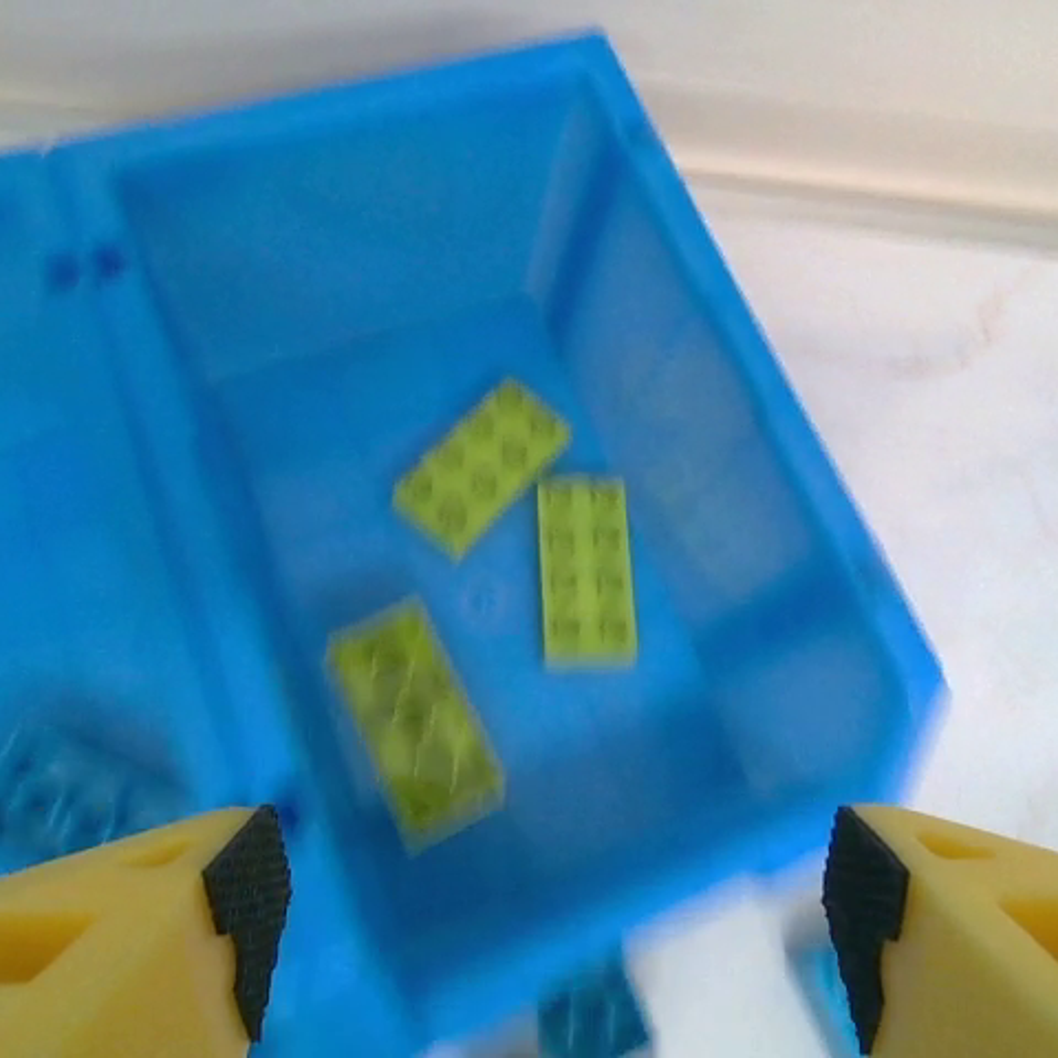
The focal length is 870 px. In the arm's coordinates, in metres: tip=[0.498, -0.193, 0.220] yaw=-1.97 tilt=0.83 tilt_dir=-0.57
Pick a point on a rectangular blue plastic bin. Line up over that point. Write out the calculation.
Rectangular blue plastic bin: pixel (803, 576)
Going straight down, the gripper lands at: (444, 854)
Gap right in the image ≈ 0.090 m
Gap up in the image ≈ 0.069 m
Image right, in the arm's axes = (cos(yaw), sin(yaw)) = (cos(-1.97), sin(-1.97)) = (-0.389, -0.921)
Image up, in the arm's axes = (-sin(yaw), cos(yaw)) = (0.921, -0.389)
Move = gap right × image right + gap up × image up = 0.090 × (-0.389, -0.921) + 0.069 × (0.921, -0.389) = (0.029, -0.110) m
Goal = tip + move = (0.498, -0.193) + (0.029, -0.110) = (0.527, -0.303) m
Length of the move = √(0.029² + (-0.110)²) = 0.114 m
Lined up before the move (within 0.02 m)? 0.114 ≥ 0.02, so no
